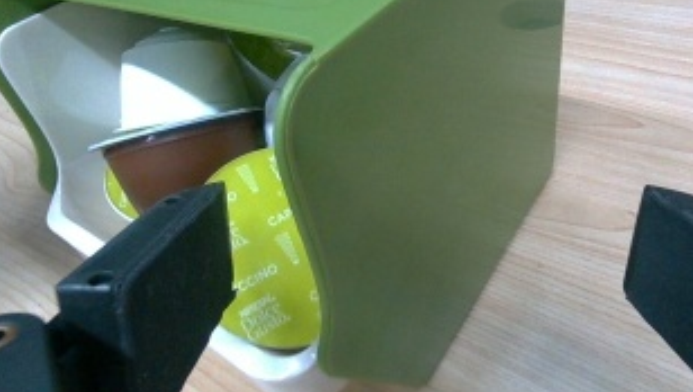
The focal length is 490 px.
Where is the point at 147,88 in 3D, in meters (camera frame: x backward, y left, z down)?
(-0.161, 0.064, -0.034)

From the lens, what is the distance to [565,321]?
0.561 feet

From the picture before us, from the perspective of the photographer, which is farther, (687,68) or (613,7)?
(613,7)

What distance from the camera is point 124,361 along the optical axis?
0.064 m

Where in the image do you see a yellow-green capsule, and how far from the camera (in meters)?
(268, 257), 0.127 meters

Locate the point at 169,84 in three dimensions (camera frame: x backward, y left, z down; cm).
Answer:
(-16.1, 5.6, -3.6)

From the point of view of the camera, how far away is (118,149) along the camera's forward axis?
0.467 ft

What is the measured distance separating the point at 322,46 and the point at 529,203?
14.8 centimetres

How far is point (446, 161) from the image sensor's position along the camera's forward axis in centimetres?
12.8

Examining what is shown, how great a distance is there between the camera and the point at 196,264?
0.079 m

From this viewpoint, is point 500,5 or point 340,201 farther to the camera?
point 500,5

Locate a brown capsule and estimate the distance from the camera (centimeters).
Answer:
(181, 149), 14.1 centimeters

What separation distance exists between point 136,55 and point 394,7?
0.107 meters

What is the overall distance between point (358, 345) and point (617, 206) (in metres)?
0.141

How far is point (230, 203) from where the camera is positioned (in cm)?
13.0

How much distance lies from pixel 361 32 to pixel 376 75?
0.010m

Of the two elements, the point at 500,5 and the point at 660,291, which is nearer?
the point at 660,291

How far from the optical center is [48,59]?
0.166m

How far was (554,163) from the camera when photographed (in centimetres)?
22.6
